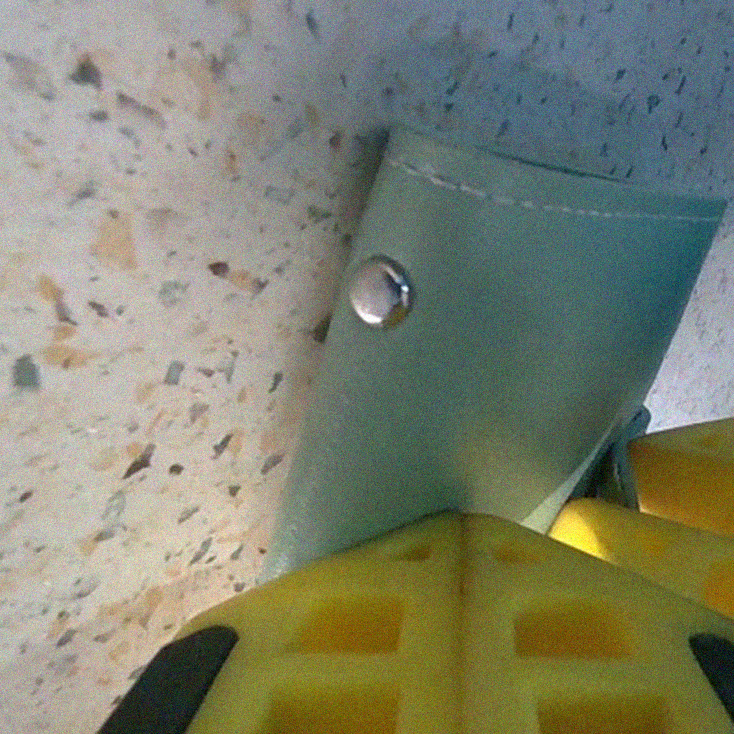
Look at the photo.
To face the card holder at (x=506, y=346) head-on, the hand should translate 1 cm right and 3 cm up.
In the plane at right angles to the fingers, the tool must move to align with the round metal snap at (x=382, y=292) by 1 cm left and 4 cm up.
